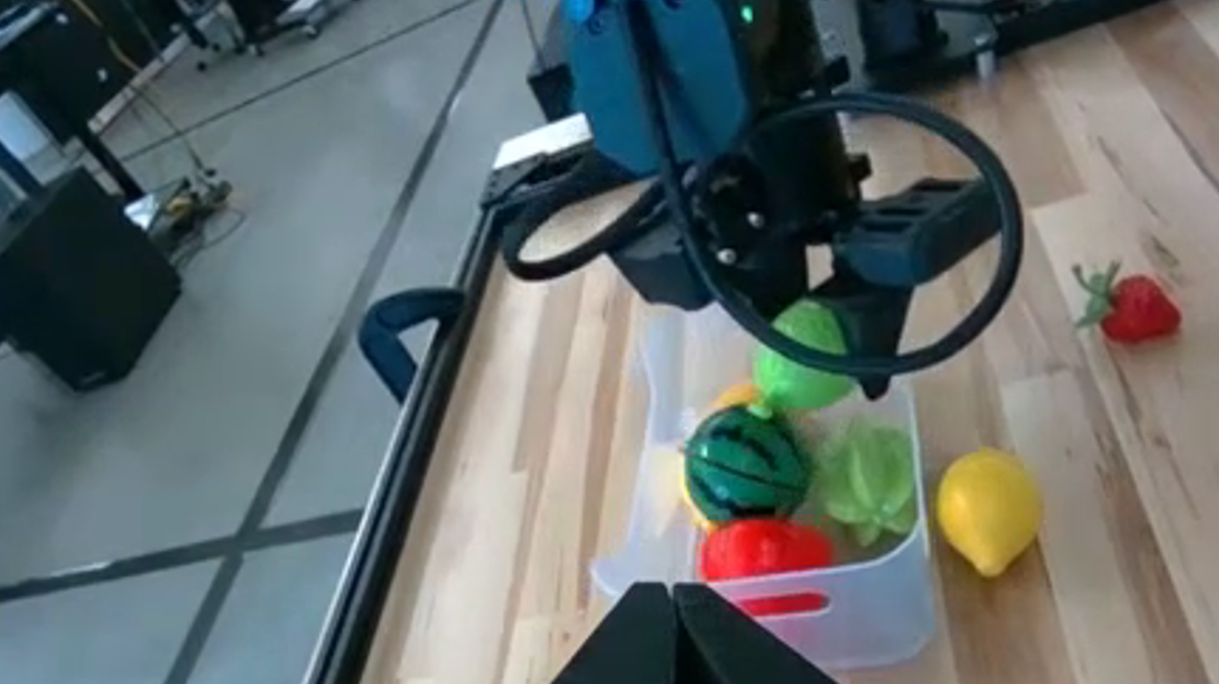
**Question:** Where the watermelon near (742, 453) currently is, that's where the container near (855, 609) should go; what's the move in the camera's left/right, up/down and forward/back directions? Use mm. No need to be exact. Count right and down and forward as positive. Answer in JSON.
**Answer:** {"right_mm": -38, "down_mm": -63, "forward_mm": 49}

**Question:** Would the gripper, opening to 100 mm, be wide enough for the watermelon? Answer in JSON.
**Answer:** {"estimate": true}

